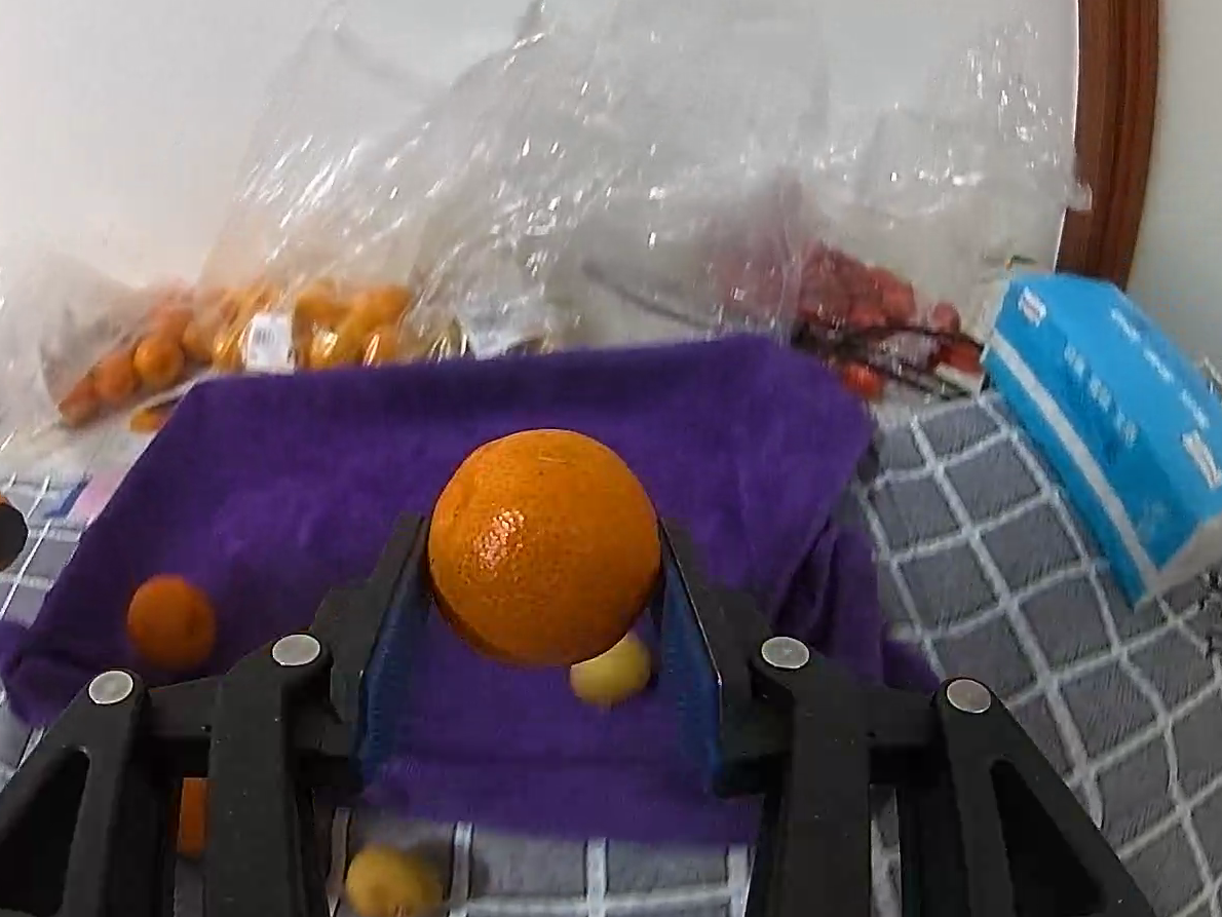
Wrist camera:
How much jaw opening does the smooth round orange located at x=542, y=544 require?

1.6 inches

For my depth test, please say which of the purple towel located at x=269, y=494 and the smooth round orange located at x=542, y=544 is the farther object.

the purple towel

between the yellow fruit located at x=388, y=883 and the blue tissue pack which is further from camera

the blue tissue pack

